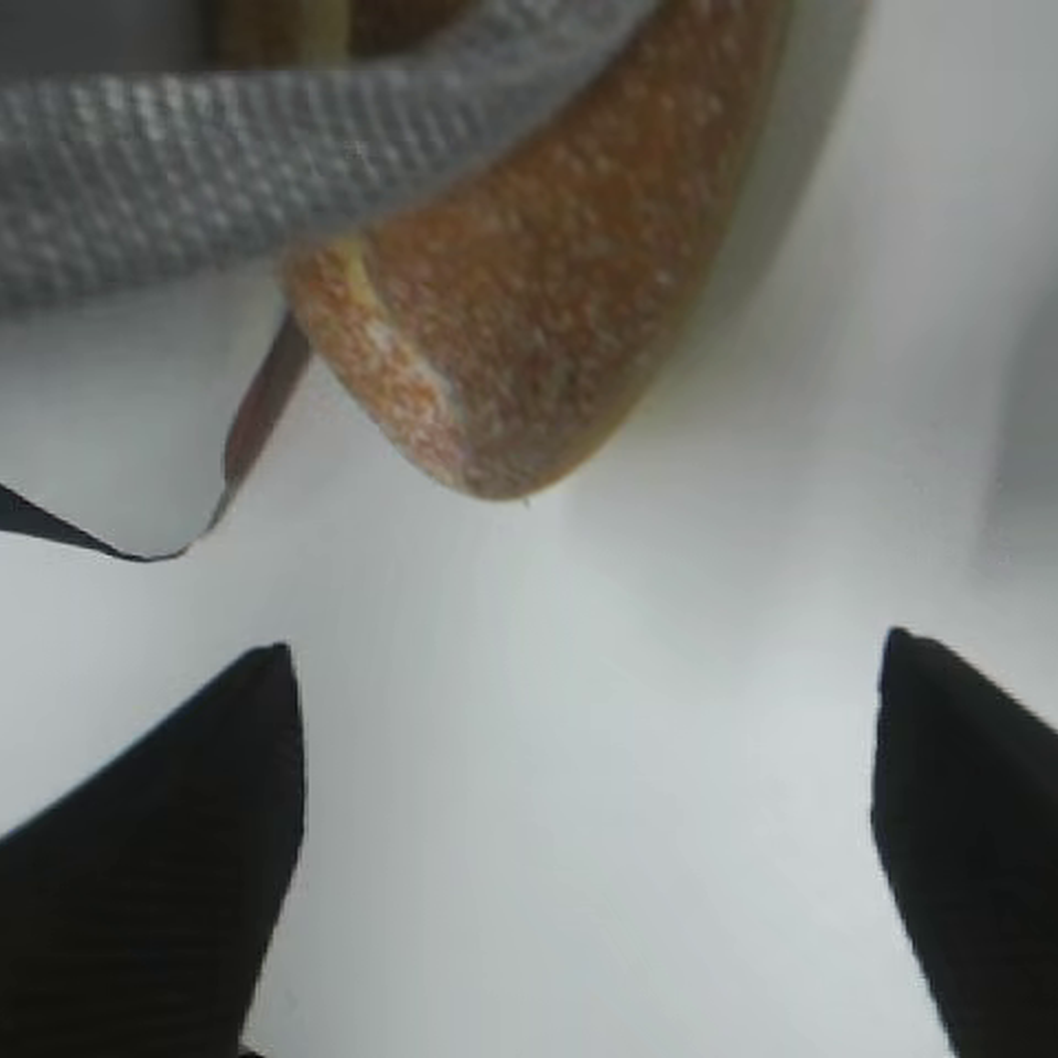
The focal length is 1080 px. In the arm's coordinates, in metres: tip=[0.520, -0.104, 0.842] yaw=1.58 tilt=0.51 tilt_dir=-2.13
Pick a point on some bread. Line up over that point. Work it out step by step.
Bread: at (547, 287)
Going straight down, the gripper lands at: (738, 591)
Offset right in the image ≈ -0.007 m
Offset up in the image ≈ 0.047 m
Image right, in the arm's axes = (cos(yaw), sin(yaw)) = (cos(1.58), sin(1.58)) = (-0.009, 1.000)
Image up, in the arm's axes = (-sin(yaw), cos(yaw)) = (-1.000, -0.009)
Move = offset right × image right + offset up × image up = -0.007 × (-0.009, 1.000) + 0.047 × (-1.000, -0.009) = (-0.047, -0.007) m
Target = tip + move = (0.520, -0.104) + (-0.047, -0.007) = (0.473, -0.111) m
Distance to move = √((-0.047)² + (-0.007)²) = 0.048 m
Lined up before the move (within 0.02 m)? 0.048 ≥ 0.02, so no
